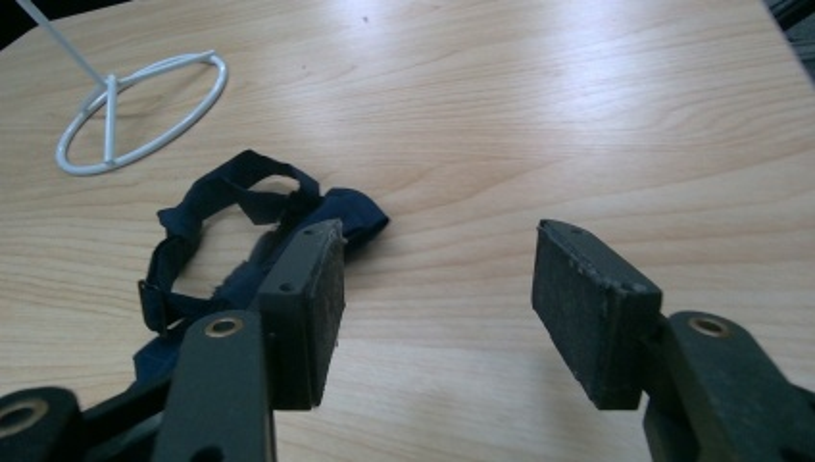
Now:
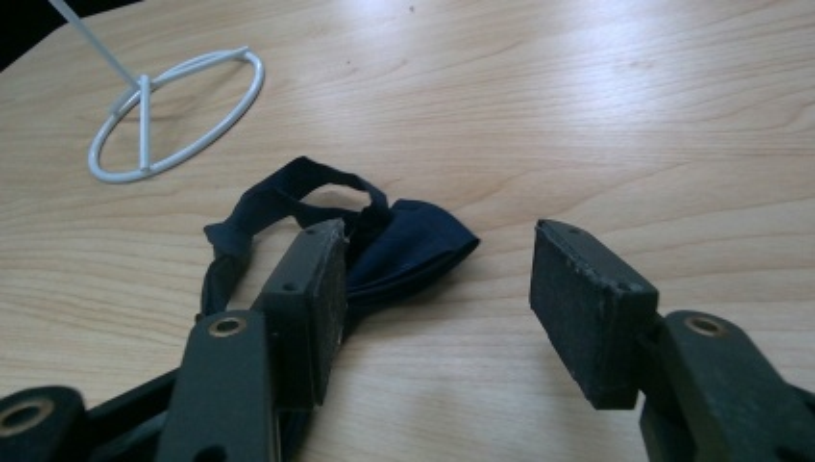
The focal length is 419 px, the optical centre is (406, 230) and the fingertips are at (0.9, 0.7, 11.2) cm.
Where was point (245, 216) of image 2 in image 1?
[195, 202]
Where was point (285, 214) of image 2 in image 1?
[232, 201]
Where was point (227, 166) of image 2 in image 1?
[186, 160]
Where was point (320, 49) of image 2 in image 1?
[281, 54]
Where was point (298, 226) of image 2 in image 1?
[243, 212]
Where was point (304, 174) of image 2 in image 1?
[251, 165]
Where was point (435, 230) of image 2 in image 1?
[354, 211]
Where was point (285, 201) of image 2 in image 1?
[232, 189]
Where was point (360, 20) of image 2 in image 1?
[318, 28]
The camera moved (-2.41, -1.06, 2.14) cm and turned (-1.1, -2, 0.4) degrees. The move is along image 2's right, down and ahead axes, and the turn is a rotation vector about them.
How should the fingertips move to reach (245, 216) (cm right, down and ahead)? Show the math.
Match in image 1: (195, 202)
Lens distortion: small
With the camera's turn undone = (195, 202) rotated by (1.1, 2, -0.4) degrees = (213, 196)
Parallax in x = 213 - 245 = -32 px
Pixels from centre = 213 - 406 = -193 px
Depth = (focal length × move right - pixels from centre × move ahead) / parallax = (419 × (-2.41) - (-193) × 2.14) / (-32) = (-1009.79 - (-413.02)) / (-32) = -596.77 / (-32) = 18.6 cm
Right of the camera = (x - centre x) × depth / focal length = (245 - 406) × 18.6 / 419 = -7.1 cm
Down from the camera = (y - centre y) × depth / focal length = (216 - 230) × 18.6 / 419 = -0.6 cm
From the fingertips = (right, down, depth) - fingertips = (-7.1, -0.6, 18.6) - (0.9, 0.7, 11.2) = (-8.0, -1.3, 7.4) cm
Between the fingers? no
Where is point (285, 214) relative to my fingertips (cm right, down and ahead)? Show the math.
Match in image 1: (232, 201)
Lens distortion: small
With the camera's turn undone = (232, 201) rotated by (1.1, 2, -0.4) degrees = (248, 195)
Parallax in x = 248 - 285 = -37 px
Pixels from centre = 248 - 406 = -158 px
Depth = (focal length × move right - pixels from centre × move ahead) / parallax = (419 × (-2.41) - (-158) × 2.14) / (-37) = (-1009.79 - (-338.12)) / (-37) = -671.67 / (-37) = 18.2 cm
Right of the camera = (x - centre x) × depth / focal length = (285 - 406) × 18.2 / 419 = -5.3 cm
Down from the camera = (y - centre y) × depth / focal length = (214 - 230) × 18.2 / 419 = -0.7 cm
From the fingertips = (right, down, depth) - fingertips = (-5.3, -0.7, 18.2) - (0.9, 0.7, 11.2) = (-6.2, -1.4, 7.0) cm
Between the fingers? no
